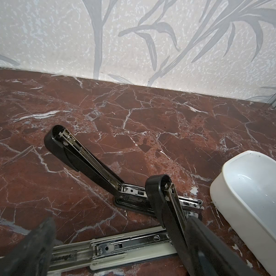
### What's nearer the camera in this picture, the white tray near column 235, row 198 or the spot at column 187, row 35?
The white tray near column 235, row 198.

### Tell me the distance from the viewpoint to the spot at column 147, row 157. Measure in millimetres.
350 millimetres.

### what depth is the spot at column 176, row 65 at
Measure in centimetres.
58.1 centimetres.

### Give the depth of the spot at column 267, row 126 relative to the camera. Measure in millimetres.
605 millimetres.

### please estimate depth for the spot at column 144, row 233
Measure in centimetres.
22.6 centimetres.

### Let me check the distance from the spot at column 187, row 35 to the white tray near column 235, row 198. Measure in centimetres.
46.9 centimetres.

